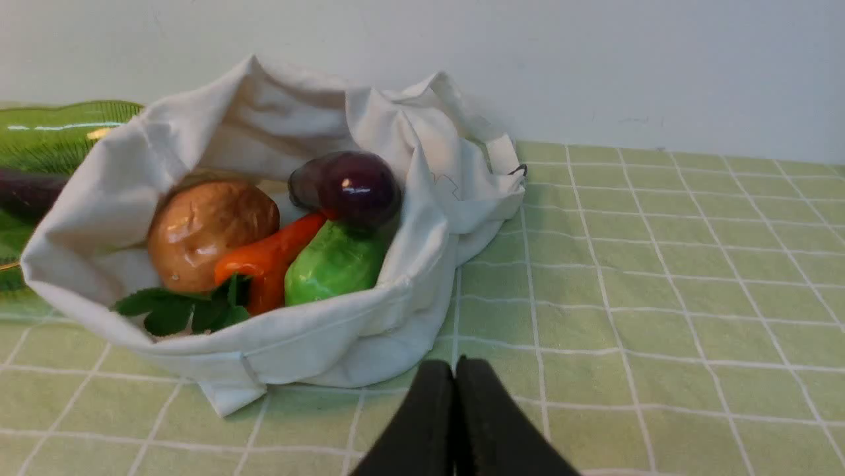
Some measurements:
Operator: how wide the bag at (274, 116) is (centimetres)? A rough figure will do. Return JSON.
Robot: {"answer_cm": 20}
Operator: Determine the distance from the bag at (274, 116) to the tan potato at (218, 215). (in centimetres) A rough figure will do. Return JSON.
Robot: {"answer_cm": 7}
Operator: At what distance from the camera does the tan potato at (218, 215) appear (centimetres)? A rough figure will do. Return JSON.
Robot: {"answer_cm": 34}
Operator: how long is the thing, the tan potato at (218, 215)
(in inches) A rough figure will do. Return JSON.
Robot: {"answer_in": 3}
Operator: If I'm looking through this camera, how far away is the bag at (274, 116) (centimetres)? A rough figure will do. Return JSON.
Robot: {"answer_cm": 36}
